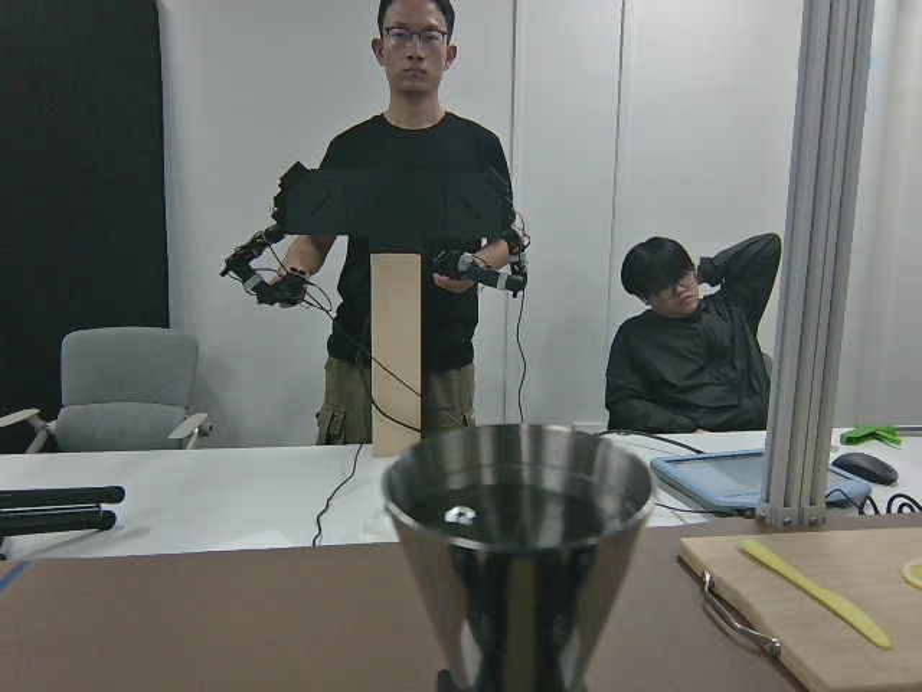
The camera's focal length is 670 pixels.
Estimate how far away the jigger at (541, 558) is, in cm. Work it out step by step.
True span ≈ 7.3 cm
Edge pixels: (408, 558), (628, 558)
Apparent span = 628 - 408 = 220 px
Depth = focal length · true span / apparent span = 670 · 7.3 / 220 = 22.2 cm
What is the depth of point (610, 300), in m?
2.711
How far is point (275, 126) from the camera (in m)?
2.418
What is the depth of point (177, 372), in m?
2.178
